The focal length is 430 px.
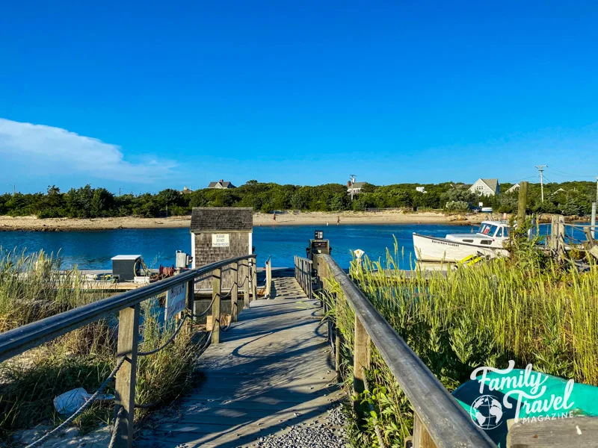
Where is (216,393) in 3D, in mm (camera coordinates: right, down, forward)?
(-652, 1342, 3354)

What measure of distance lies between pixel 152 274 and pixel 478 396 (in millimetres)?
17835

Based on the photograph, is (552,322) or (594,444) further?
(552,322)

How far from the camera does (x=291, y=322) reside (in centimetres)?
584

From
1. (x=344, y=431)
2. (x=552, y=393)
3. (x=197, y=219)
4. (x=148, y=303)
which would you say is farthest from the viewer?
(x=197, y=219)

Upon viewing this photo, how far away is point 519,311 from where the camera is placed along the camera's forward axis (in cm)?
338

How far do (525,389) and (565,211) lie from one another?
76.9 m

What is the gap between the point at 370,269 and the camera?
409 cm

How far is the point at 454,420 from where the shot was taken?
37.5 inches

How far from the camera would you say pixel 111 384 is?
11.4 feet

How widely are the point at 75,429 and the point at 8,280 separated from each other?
3.16m

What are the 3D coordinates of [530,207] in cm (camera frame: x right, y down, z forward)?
(3711, -270, 6819)

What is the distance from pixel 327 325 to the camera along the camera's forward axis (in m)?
4.89

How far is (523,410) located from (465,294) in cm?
186

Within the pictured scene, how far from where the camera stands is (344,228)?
213ft

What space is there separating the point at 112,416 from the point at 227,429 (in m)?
0.77

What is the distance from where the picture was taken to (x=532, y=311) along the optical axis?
11.5 ft

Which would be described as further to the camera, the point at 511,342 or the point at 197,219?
the point at 197,219

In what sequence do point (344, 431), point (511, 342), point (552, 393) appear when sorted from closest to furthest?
1. point (552, 393)
2. point (344, 431)
3. point (511, 342)

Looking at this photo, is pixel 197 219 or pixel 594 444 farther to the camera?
pixel 197 219

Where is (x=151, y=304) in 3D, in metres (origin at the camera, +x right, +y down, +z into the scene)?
(-1.39, 0.76, 4.00)

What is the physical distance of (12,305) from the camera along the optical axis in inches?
174

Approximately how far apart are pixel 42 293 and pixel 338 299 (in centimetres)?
415
